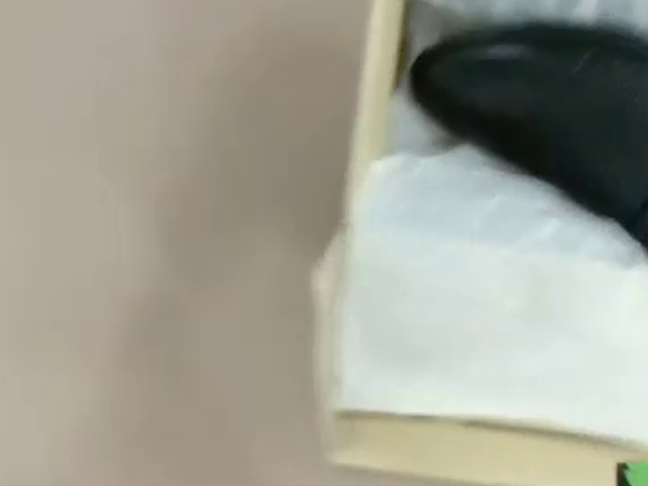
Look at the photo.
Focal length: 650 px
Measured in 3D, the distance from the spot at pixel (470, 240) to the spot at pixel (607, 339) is 11.1cm.
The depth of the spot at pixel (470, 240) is 30.7cm.
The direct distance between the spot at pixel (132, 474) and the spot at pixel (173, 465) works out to 4.6cm.
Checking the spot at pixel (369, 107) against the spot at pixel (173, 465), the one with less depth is the spot at pixel (369, 107).
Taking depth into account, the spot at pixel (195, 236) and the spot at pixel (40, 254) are 13.6cm apart.
